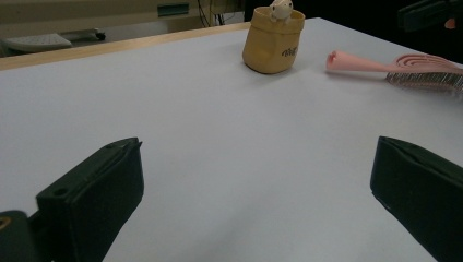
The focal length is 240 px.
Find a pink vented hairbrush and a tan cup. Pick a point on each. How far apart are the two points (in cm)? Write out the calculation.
Pink vented hairbrush: at (418, 71), depth ≈ 35.3 cm
Tan cup: at (272, 40), depth ≈ 32.1 cm
Gap in the image plane ≈ 22.8 cm
Depth gap = 35.3 − 32.1 = 3.2 cm
Total distance = √(gap in the image plane² + depth gap²) = √(22.8² + 3.2²) = 23.0 cm
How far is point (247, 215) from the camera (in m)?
0.173
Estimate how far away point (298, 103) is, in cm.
30.0
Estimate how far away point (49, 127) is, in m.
0.222
